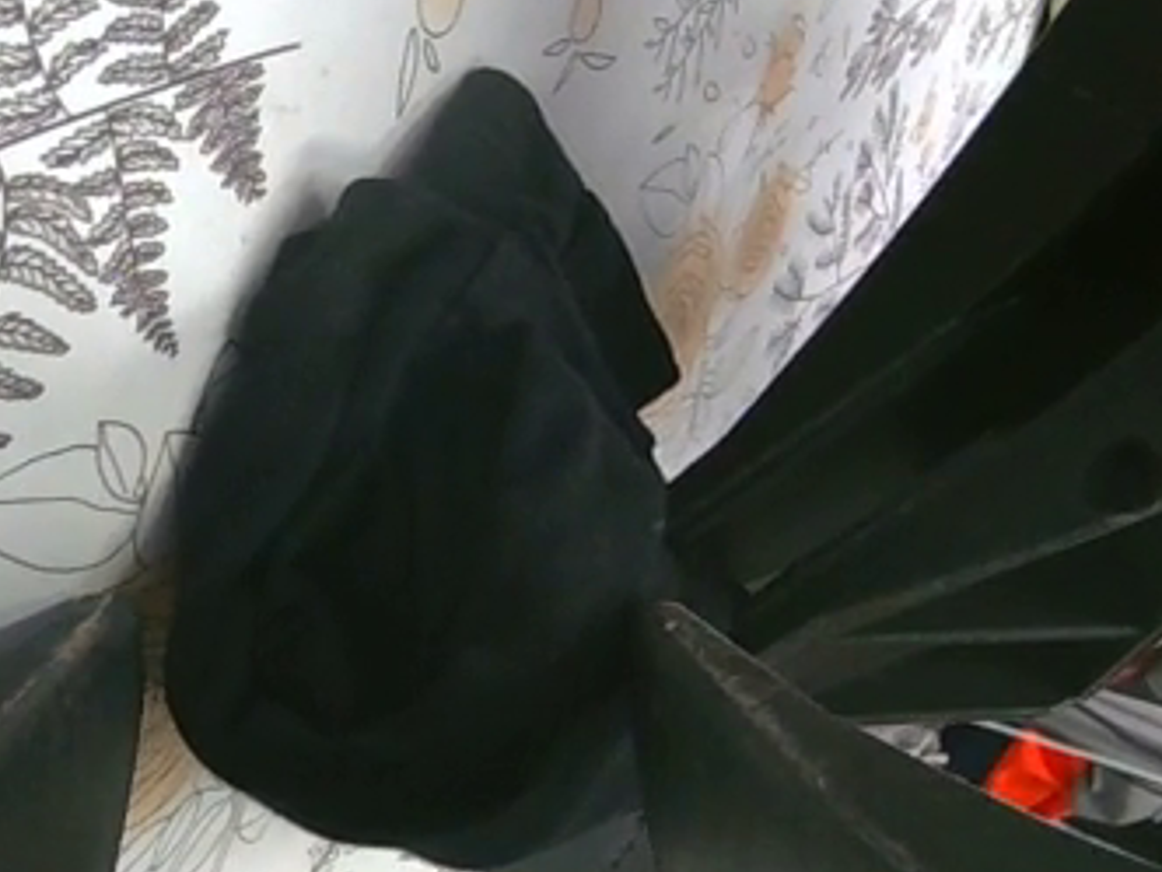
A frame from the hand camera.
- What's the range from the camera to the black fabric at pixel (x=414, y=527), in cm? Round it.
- 15 centimetres
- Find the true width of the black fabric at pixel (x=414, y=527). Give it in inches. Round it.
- 2 inches
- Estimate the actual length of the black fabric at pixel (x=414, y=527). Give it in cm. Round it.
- 10 centimetres
